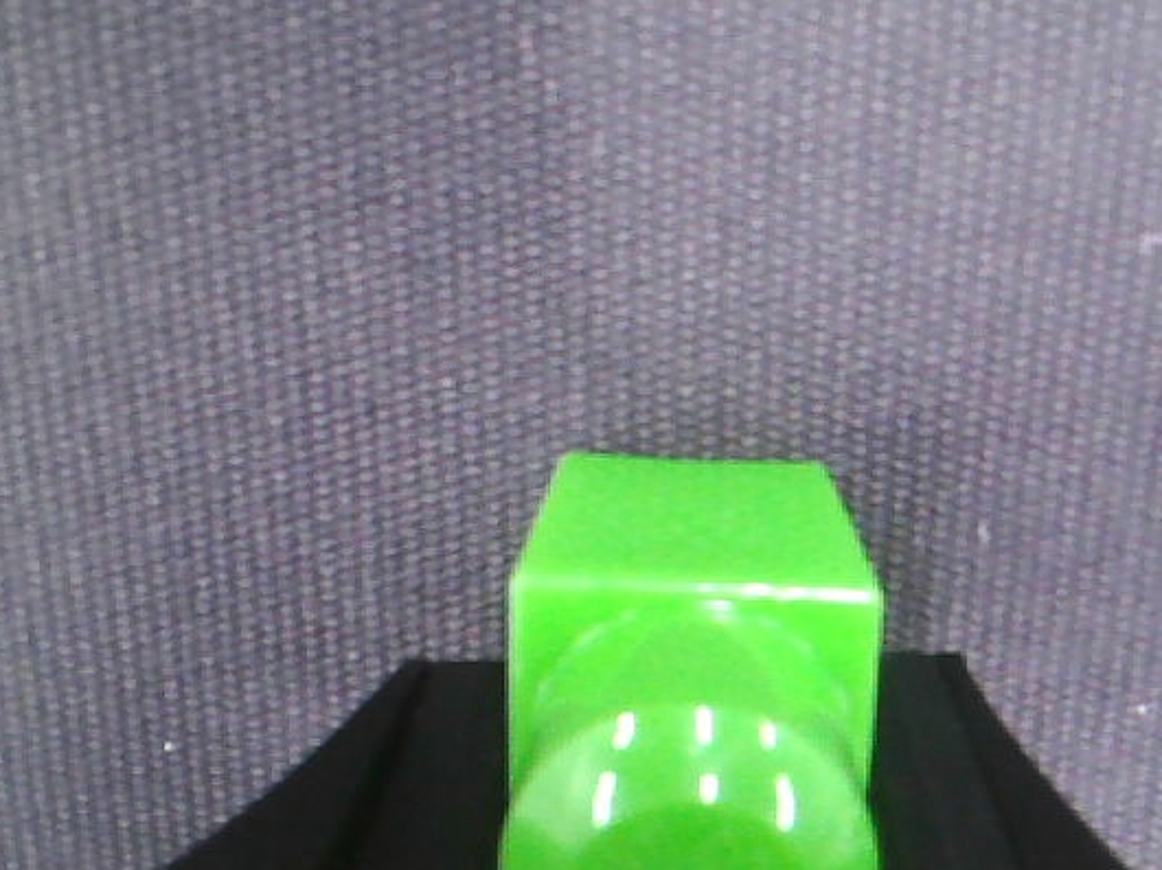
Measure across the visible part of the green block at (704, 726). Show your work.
Actual size ≈ 2.9 cm
Edges: (510, 722), (872, 731)
Size in pixels = √((872 - 510)² + (731 - 722)²) = 362 px
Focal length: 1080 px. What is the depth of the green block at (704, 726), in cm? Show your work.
Distance from the camera = focal length × actual size / size in pixels = 1080 × 2.9 / 362 = 8.7 cm
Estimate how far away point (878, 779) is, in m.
0.09
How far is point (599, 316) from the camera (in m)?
0.11
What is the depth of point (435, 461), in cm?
11.8
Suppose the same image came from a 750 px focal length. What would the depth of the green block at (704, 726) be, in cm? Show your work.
Distance from the camera = focal length × actual size / size in pixels = 750 × 2.9 / 362 = 6.0 cm
